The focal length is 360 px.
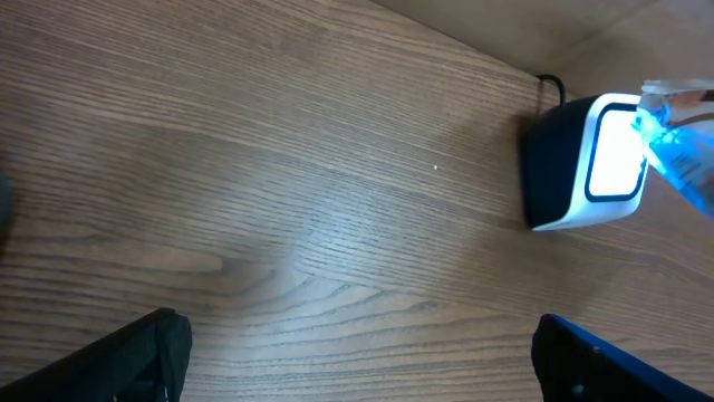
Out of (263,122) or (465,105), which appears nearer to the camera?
(263,122)

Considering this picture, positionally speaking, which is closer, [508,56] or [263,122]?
[263,122]

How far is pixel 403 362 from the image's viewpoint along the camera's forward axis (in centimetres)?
31.0

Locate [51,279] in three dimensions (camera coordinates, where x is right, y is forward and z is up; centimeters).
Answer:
(-20.0, 23.3, -5.0)

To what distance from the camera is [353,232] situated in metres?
0.307

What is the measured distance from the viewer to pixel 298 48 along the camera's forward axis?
308 mm

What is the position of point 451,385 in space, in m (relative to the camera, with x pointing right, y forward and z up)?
(0.083, 0.323, -0.165)

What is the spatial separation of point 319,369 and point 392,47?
0.949 feet

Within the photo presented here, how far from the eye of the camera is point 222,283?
0.268 m

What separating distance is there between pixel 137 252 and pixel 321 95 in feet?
0.611

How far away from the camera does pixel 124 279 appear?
24.7 centimetres

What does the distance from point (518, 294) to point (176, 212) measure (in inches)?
12.52

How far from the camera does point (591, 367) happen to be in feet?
0.237

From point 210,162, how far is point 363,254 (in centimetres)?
14.2

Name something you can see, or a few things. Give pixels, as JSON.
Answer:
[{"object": "clear crinkly packet", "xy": [681, 168]}]

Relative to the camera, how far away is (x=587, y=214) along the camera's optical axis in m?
0.325

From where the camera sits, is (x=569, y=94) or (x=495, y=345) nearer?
(x=495, y=345)

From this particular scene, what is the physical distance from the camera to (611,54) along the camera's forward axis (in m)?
0.346
